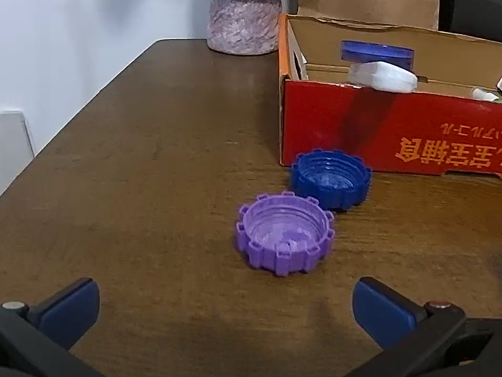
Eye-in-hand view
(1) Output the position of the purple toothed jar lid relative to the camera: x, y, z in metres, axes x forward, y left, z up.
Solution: (0.217, -0.031, -0.027)
